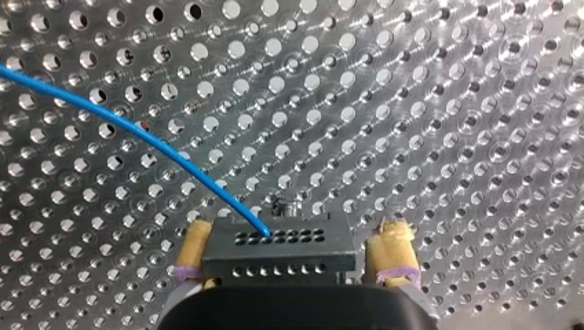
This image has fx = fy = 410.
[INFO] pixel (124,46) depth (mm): 222
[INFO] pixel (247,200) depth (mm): 259
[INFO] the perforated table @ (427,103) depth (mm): 237
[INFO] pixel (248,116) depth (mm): 238
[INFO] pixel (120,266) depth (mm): 277
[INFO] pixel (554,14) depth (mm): 219
